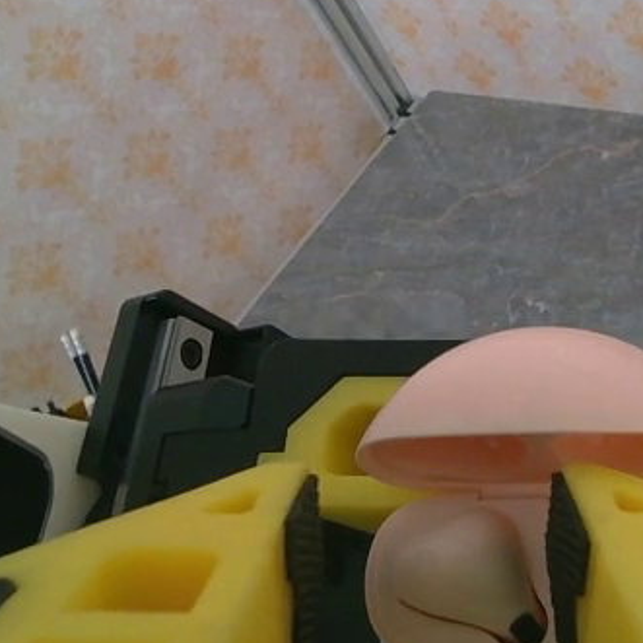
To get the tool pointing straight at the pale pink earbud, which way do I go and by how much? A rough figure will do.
0 cm right and 1 cm down should do it.

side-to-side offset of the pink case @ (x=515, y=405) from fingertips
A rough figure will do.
Estimate: 1 cm right.

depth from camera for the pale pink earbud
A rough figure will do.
I'd say 9 cm.

